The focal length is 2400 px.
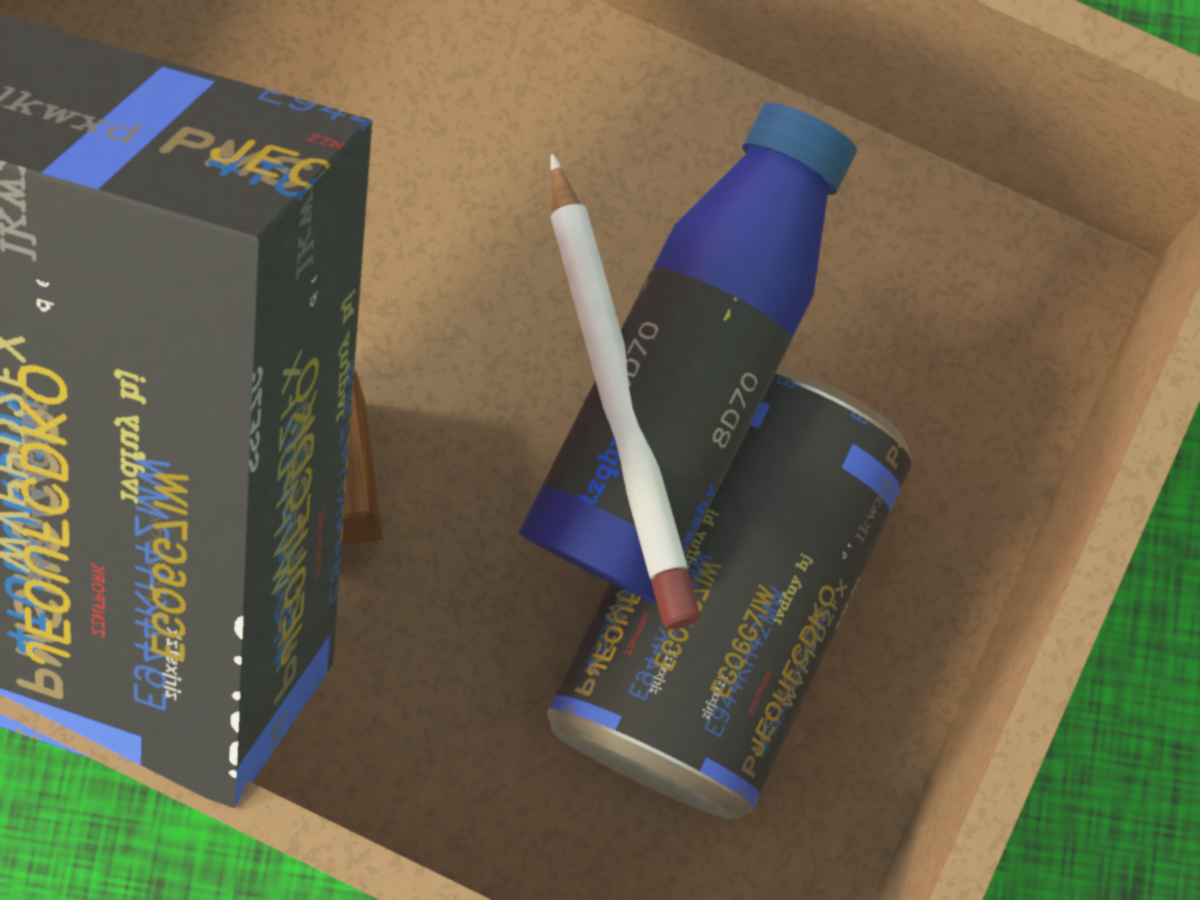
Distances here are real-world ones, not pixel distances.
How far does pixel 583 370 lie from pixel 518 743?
119 mm

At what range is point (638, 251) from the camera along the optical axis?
2.506 feet

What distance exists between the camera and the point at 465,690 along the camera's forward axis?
0.733 m

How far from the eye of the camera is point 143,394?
541 mm

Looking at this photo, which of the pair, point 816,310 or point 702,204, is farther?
point 816,310

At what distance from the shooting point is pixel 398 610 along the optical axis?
0.738 m

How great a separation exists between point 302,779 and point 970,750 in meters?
0.203

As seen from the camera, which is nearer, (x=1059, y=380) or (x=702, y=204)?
(x=702, y=204)

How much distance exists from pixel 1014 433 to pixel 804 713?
0.111 m

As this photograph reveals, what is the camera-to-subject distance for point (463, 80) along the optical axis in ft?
2.542

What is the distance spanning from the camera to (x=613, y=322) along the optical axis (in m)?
0.662

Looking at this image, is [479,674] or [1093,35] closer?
[1093,35]

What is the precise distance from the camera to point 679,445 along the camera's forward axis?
25.62 inches

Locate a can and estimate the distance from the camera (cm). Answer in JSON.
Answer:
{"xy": [754, 604], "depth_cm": 67.5}

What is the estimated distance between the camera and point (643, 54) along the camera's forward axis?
2.553 feet

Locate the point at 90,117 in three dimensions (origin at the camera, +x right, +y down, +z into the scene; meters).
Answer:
(-0.114, -0.074, 0.538)

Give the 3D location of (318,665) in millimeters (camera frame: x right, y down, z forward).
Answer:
(-75, 58, 641)

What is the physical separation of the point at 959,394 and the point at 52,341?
320 mm
